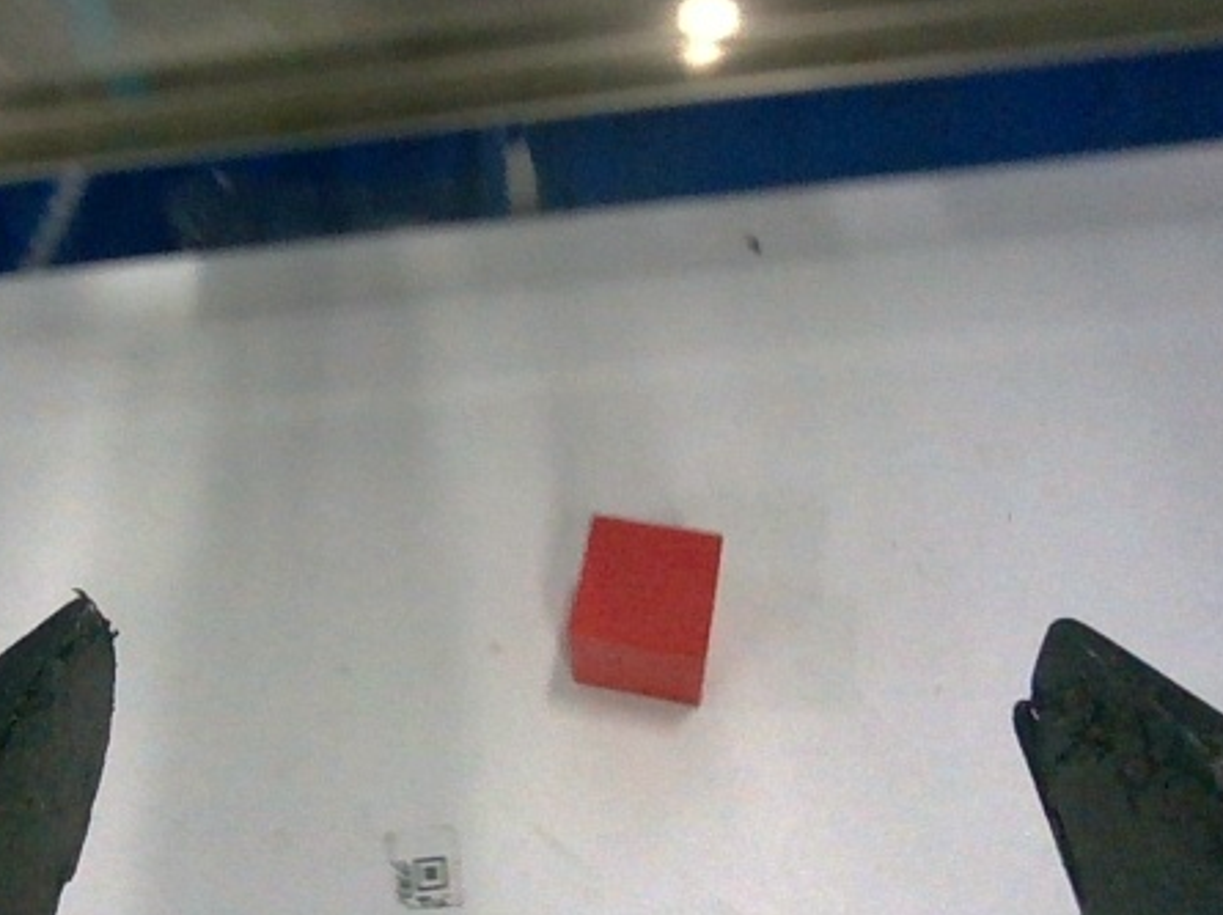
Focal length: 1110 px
Input: What's the grasp width for the block? Tell me briefly.
Output: I'd put it at 1.4 inches.
